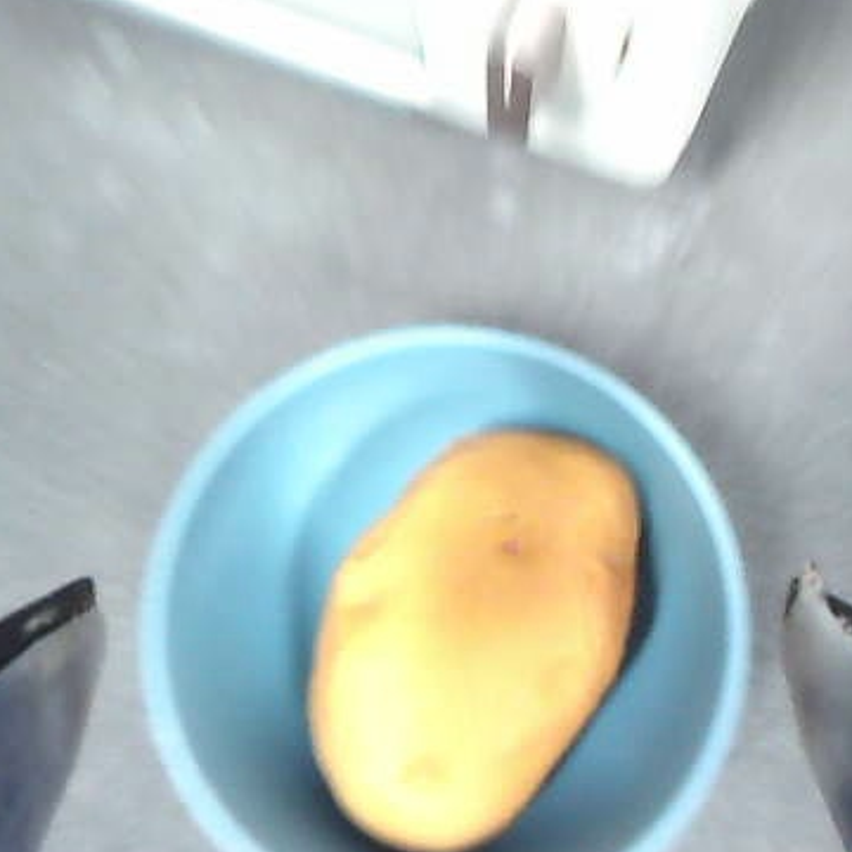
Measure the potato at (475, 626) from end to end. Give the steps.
True span ≈ 9.4 cm
Opposite edges: (344, 809), (601, 452)
Span in the image = √((601 - 344)² + (809 - 452)²) = 440 px
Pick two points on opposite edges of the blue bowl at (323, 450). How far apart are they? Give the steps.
True span ≈ 12.6 cm
Opposite edges: (140, 644), (747, 614)
Span in the image = √((747 - 140)² + (644 - 614)²) = 608 px
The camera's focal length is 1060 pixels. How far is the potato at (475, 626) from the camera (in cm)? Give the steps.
Distance from the camera = focal length · true span / span in the image = 1060 · 9.4 / 440 = 22.6 cm
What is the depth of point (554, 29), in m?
0.209
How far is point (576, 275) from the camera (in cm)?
29.5
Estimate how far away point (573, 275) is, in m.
0.295
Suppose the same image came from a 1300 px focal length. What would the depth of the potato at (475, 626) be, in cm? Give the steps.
Distance from the camera = focal length · true span / span in the image = 1300 · 9.4 / 440 = 27.8 cm
